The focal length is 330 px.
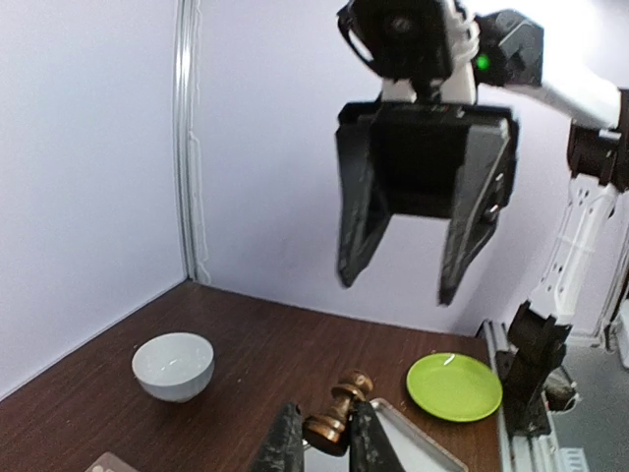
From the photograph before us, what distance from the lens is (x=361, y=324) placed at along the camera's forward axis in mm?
632

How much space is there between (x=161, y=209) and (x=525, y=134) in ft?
2.602

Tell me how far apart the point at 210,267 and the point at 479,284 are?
2.142ft

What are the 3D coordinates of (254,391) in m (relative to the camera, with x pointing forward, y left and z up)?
(0.446, 0.102, -0.213)

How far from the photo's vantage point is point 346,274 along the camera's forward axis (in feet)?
0.463

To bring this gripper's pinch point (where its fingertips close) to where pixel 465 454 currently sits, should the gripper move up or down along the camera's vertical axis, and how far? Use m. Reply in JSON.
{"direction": "down", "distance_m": 0.210}

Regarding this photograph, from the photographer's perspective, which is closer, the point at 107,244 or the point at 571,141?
the point at 571,141

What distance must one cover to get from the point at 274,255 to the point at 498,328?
20.54 inches

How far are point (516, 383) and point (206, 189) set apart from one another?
761 mm

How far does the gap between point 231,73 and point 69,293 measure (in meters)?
0.571

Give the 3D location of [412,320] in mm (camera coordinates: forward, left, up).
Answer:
(688, -192, -160)

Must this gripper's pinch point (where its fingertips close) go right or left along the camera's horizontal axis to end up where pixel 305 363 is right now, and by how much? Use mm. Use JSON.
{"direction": "left", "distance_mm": 31}

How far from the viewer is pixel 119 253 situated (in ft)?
1.985

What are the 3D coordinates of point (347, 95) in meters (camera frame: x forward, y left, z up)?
(0.594, -0.046, 0.289)

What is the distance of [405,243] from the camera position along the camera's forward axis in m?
0.642

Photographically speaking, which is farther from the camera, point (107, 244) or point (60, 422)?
point (107, 244)

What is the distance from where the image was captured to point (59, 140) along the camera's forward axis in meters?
0.431

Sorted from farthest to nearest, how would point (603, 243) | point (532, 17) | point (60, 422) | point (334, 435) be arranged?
1. point (603, 243)
2. point (532, 17)
3. point (60, 422)
4. point (334, 435)

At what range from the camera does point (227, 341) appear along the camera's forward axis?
56.1 cm

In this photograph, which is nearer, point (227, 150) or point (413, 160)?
point (413, 160)

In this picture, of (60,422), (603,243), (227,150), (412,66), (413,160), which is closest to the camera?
(412,66)

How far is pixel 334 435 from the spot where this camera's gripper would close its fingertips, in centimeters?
1.2

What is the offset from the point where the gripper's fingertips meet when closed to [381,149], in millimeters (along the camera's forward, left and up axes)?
(79, -30, 105)

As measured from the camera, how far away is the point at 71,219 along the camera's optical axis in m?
0.484

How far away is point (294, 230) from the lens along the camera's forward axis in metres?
0.722

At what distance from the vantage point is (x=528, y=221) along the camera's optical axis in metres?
0.559

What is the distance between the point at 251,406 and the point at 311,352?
155mm
